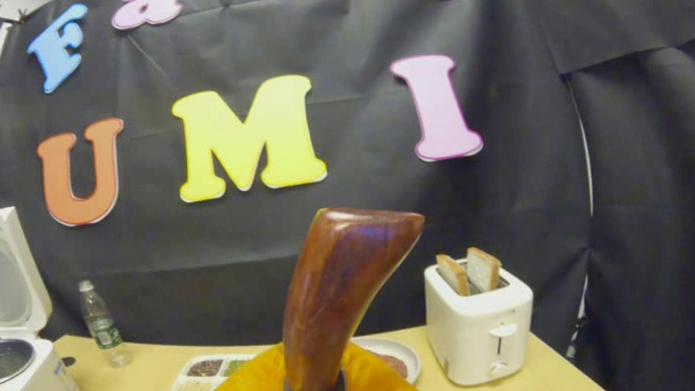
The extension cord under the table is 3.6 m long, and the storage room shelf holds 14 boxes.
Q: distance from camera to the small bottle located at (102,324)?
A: 0.458 m from the camera.
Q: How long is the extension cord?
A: The extension cord is 3.6 m long.
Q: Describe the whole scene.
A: A glossy brown, curved piece rises from an orange base in front of a light-coloured table. On the table are a white toaster with two slices of bread, a clear plastic bottle, a divided tray, a plate and a white appliance with its lid open. Behind it hangs a black covering with large colourful letters on it.
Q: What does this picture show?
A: It shows a table with a toaster, a bottle and dishes of food in front of a black backdrop decorated with colourful letters, with a shiny brown curved piece in the foreground.
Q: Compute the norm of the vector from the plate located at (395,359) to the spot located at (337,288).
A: Roughly 0.526 m in a straight line.
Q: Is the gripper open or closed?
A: Can't tell from this view
